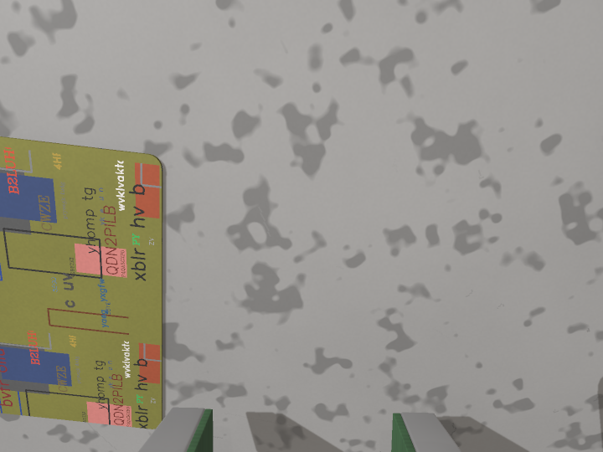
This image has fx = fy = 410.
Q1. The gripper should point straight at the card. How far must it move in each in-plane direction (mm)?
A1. Left: 60 mm, up: 37 mm.

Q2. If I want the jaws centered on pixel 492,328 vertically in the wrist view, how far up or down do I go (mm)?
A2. Up: 24 mm.

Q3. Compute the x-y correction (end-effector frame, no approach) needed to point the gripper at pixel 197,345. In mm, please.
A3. Left: 30 mm, up: 18 mm.

